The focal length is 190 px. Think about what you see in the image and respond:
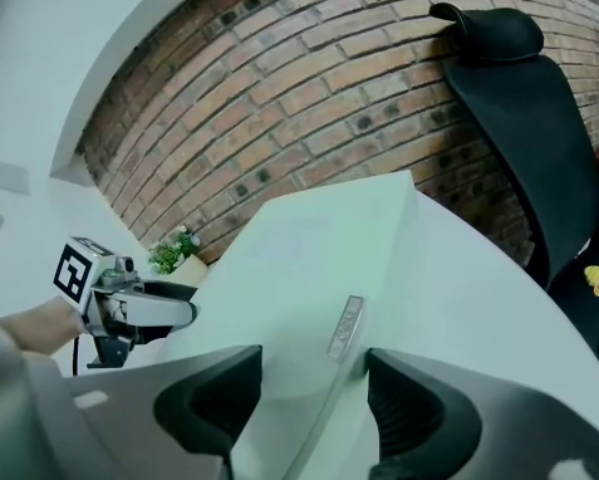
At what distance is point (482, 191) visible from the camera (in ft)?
1.432

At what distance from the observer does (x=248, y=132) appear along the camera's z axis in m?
0.447

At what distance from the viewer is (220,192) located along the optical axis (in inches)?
20.85

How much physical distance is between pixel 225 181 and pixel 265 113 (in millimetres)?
209

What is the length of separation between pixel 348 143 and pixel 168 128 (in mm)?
493

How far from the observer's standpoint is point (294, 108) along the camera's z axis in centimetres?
41.2

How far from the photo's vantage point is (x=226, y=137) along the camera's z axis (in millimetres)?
456

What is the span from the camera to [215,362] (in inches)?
2.51

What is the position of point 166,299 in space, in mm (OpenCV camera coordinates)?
(-152, 65, 187)

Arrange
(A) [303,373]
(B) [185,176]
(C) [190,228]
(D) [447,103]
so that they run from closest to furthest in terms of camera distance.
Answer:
1. (A) [303,373]
2. (D) [447,103]
3. (B) [185,176]
4. (C) [190,228]

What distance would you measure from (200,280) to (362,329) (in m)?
0.615

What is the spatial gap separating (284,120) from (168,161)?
0.358 meters

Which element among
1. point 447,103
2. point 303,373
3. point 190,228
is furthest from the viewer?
point 190,228

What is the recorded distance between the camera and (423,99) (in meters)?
0.358

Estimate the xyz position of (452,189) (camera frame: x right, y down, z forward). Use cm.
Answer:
(44.3, -15.8, 45.2)

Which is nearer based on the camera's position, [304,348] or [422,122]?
[304,348]

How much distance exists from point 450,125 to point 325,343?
0.592m

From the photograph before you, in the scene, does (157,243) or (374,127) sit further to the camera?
(157,243)

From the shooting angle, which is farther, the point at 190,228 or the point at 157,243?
the point at 190,228

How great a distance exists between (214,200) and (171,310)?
0.423 metres

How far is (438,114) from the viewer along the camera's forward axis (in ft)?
1.207

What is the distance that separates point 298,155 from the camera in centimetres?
46.6

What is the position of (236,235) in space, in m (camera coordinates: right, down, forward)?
(-0.200, -0.015, 0.595)
